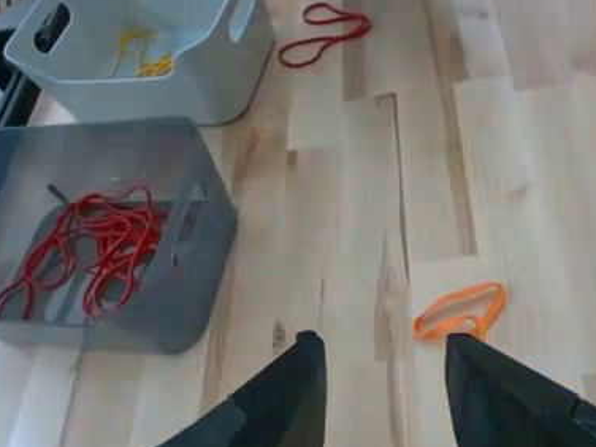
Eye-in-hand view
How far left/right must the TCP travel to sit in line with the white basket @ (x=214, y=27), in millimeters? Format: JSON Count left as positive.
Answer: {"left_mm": 101}
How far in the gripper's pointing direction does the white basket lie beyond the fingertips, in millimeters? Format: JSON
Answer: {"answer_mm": 305}
